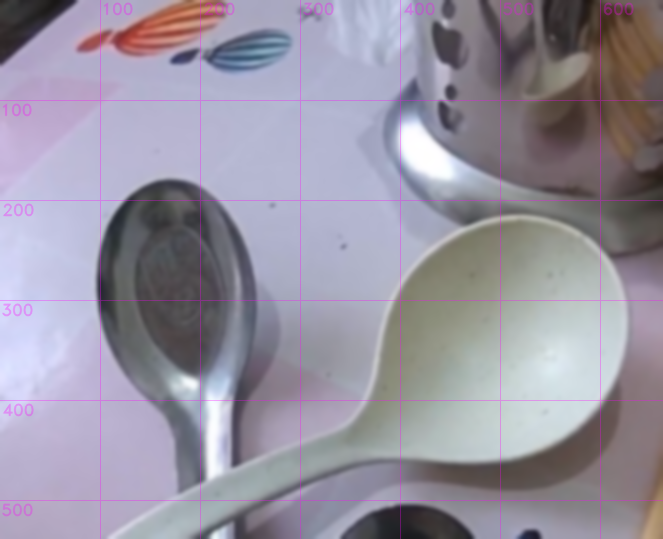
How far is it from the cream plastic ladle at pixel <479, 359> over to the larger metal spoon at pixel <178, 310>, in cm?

Roughly 7.6 centimetres in a straight line.

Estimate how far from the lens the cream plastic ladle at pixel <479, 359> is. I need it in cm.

It's about 13.4 centimetres away.

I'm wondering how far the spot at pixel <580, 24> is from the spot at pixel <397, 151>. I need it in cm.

Close to 8.5 centimetres.

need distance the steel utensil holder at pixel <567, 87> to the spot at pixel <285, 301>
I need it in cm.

Around 9.6 centimetres.

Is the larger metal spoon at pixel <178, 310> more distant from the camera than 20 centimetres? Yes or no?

No.

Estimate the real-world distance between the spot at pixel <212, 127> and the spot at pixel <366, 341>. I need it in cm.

That's roughly 12.5 centimetres.

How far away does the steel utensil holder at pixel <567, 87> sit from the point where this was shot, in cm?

14.2 centimetres or so.

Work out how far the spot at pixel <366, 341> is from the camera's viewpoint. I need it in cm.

15.6 centimetres from the camera.

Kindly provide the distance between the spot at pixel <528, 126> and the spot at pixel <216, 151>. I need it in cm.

Around 11.7 centimetres, point to point.

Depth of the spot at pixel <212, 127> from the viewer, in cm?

Looks like 23.6 centimetres.

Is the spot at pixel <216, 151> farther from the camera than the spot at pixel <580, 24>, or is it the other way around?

I'd go with the spot at pixel <216, 151>.

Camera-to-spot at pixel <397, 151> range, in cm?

Estimated at 20.1 centimetres.

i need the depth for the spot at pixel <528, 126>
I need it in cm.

The depth is 15.6 centimetres.

